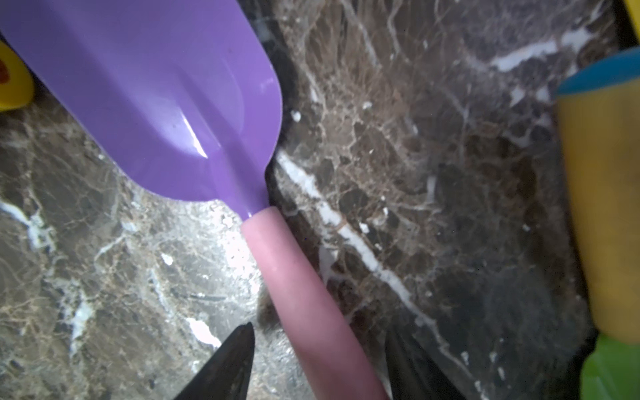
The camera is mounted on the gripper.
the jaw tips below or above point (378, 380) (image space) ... above
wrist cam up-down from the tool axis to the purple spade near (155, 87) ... 87 mm up
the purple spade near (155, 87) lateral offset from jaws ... 65 mm to the left
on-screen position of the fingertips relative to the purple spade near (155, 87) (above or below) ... below
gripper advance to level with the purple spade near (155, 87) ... 36 mm
